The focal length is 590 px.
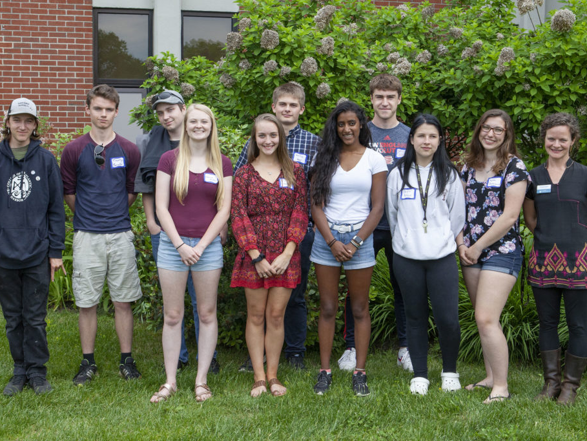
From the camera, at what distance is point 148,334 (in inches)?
228

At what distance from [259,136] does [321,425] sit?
6.38ft

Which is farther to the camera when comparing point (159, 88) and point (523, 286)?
point (159, 88)

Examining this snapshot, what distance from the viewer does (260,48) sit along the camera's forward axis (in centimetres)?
610

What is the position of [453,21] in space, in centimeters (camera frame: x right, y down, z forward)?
(204, -253, 748)

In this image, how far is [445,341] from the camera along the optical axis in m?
4.10

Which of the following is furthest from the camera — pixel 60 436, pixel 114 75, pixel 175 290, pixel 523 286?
pixel 114 75

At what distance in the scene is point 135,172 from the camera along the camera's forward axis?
4.50 metres

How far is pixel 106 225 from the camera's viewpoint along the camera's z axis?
433 cm

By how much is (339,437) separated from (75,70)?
7.09m

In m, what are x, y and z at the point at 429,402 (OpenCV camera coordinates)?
(0.89, 1.20, 3.87)

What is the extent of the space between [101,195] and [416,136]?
90.8 inches

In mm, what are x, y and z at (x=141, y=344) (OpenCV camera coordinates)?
(-1416, 1149, 5466)

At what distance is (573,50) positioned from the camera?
5.62m

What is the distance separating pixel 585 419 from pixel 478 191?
1560mm

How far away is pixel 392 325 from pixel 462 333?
0.73 meters

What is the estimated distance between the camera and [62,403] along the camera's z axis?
13.0ft

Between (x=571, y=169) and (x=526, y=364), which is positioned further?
(x=526, y=364)

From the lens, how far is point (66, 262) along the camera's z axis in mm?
6898

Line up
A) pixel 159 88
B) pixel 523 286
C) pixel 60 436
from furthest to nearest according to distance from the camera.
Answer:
pixel 159 88, pixel 523 286, pixel 60 436

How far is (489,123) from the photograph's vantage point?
392 cm

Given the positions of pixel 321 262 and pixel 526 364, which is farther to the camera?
pixel 526 364

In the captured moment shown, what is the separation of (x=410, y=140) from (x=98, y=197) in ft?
7.52
